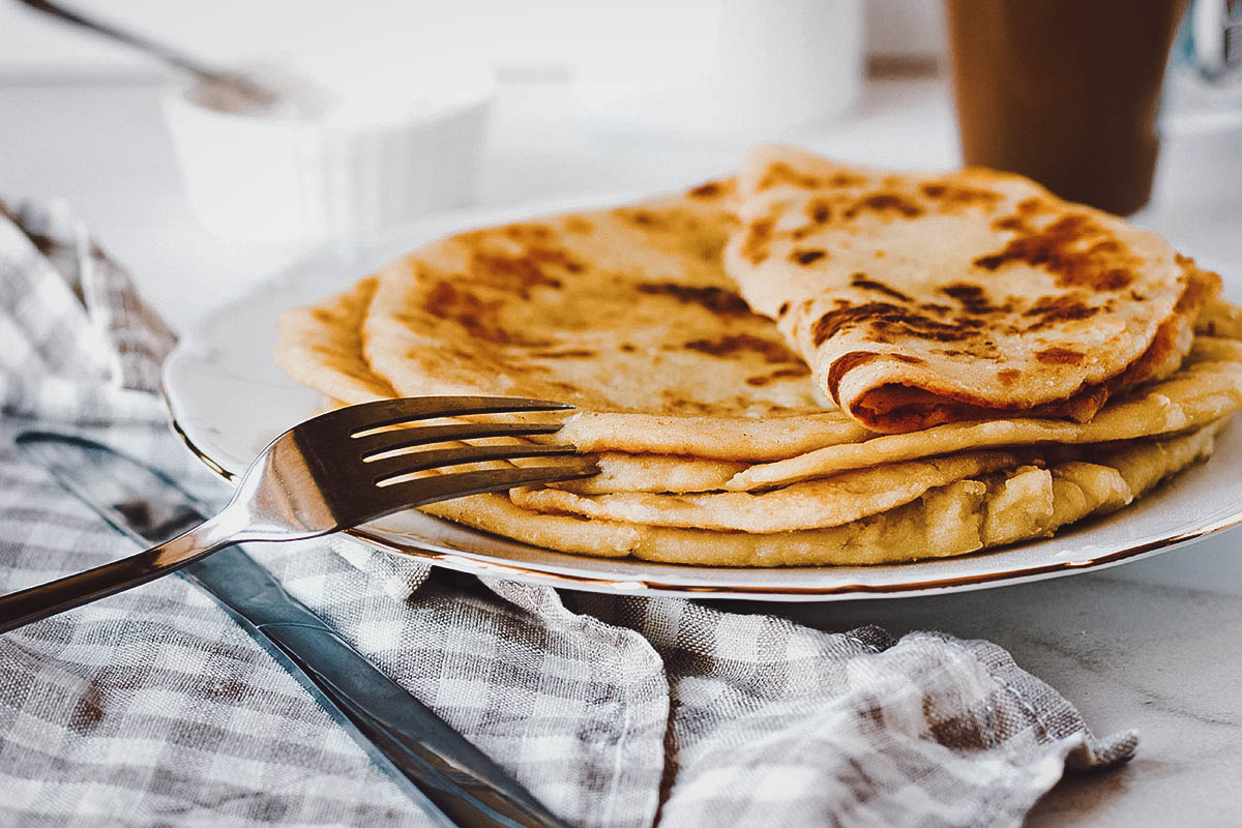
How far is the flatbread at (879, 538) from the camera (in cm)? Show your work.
Opposite edges: (427, 513), (1216, 438)
Physical span ≈ 16.1 cm
Span in pixels = √((1216 - 427)² + (513 - 438)²) = 793 px
Focal length ≈ 2620 px
Depth = focal length × physical span / span in pixels = 2620 × 16.1 / 793 = 53.2 cm
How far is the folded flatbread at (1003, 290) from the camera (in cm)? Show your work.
Opposite edges: (723, 252), (1203, 308)
Physical span ≈ 11.0 cm
Span in pixels = √((1203 - 723)² + (308 - 252)²) = 483 px
Depth = focal length × physical span / span in pixels = 2620 × 11.0 / 483 = 59.7 cm
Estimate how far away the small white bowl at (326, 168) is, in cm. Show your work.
Opposite edges: (179, 172), (486, 135)
Physical span ≈ 9.3 cm
Span in pixels = √((486 - 179)² + (172 - 135)²) = 309 px
Depth = focal length × physical span / span in pixels = 2620 × 9.3 / 309 = 78.9 cm
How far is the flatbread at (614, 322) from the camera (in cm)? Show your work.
Opposite edges: (363, 332), (865, 436)
Physical span ≈ 12.0 cm
Span in pixels = √((865 - 363)² + (436 - 332)²) = 513 px
Depth = focal length × physical span / span in pixels = 2620 × 12.0 / 513 = 61.3 cm
